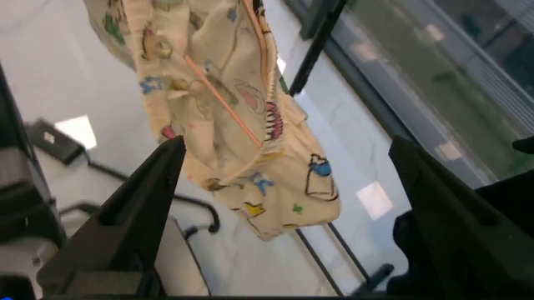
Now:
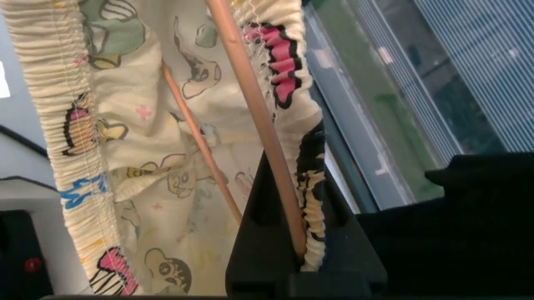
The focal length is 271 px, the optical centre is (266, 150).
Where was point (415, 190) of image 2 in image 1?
[499, 171]
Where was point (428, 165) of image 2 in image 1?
[510, 141]
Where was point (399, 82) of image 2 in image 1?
[456, 57]
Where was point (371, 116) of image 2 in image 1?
[430, 100]
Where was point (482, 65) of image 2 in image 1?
out of view
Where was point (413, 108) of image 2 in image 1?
[478, 82]
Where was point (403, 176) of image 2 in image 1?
[480, 157]
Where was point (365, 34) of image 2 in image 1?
[407, 17]
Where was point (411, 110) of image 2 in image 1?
[477, 84]
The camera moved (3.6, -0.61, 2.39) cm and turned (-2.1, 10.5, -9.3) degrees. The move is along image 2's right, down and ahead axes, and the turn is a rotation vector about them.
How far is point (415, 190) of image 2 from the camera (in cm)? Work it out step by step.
Same point in image 1: (499, 171)
Lens distortion: small
With the camera's turn undone = (499, 171) rotated by (2.1, -10.5, 9.3) degrees = (418, 188)
Disparity in x = 418 - 415 = 3 px, too small to triangulate
Depth by eye: about 127.6 cm
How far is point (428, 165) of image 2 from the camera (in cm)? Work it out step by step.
Same point in image 1: (510, 141)
Lens distortion: small
With the camera's turn undone = (510, 141) rotated by (2.1, -10.5, 9.3) degrees = (431, 164)
Disparity in x = 431 - 428 = 3 px, too small to triangulate
Depth by eye: about 118.9 cm
